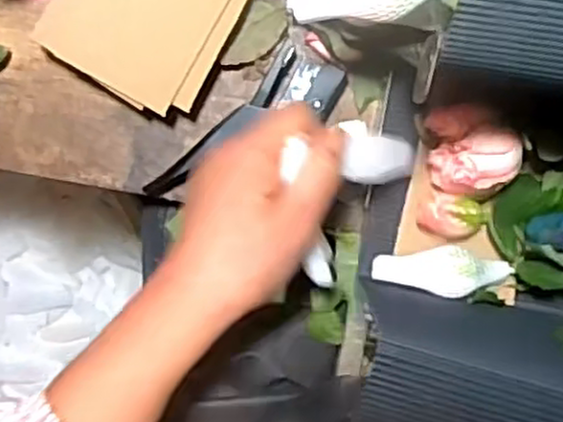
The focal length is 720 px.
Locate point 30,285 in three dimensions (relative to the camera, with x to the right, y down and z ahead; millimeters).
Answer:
(-343, 98, 995)

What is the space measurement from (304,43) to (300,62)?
14mm

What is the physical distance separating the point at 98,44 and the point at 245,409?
0.253 metres

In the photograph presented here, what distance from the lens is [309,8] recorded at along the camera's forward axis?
1.228ft

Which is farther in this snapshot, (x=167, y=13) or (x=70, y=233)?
(x=70, y=233)

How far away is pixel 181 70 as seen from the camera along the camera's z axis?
461 millimetres

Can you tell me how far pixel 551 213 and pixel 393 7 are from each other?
0.602ft

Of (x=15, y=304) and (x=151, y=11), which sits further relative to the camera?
(x=15, y=304)

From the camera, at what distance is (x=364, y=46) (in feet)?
1.575

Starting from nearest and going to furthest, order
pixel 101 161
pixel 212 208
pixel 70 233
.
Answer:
pixel 212 208
pixel 101 161
pixel 70 233

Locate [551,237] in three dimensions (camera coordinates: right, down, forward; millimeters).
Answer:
(164, 14, 452)

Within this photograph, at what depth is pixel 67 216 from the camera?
969mm

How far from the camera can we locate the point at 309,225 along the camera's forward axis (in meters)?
0.376

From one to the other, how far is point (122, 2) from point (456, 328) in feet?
0.964

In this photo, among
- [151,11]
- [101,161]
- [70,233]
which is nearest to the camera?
[151,11]

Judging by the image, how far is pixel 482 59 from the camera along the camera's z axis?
0.960ft

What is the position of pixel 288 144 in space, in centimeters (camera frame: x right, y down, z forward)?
(0.4, -3.6, 38.0)

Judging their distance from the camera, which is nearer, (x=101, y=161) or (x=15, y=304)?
(x=101, y=161)

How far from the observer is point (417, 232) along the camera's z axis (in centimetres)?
47.6

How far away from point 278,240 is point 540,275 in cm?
17.2

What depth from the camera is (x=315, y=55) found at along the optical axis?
48.3 centimetres

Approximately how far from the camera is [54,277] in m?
0.991

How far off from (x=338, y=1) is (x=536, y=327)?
0.234m
